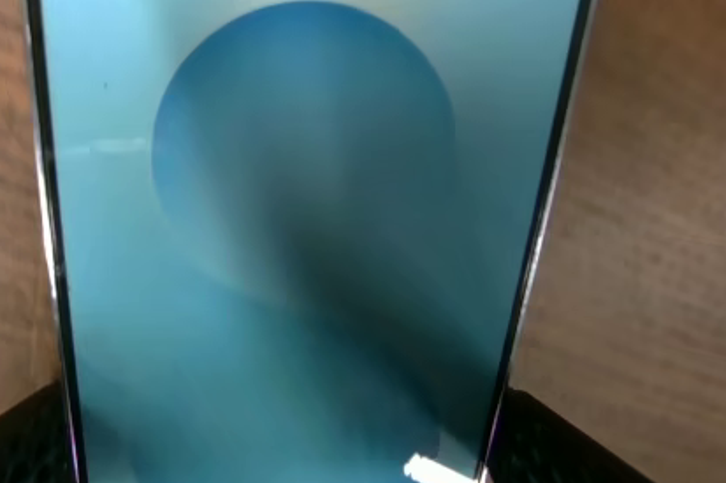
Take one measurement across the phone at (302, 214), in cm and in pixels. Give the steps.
Physical size ≈ 7.6 cm
Endpoints: (43, 214), (545, 214)
Apparent size = 545 - 43 = 502 px
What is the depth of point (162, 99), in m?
0.07
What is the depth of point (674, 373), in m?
0.12
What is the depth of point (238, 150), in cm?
7.8
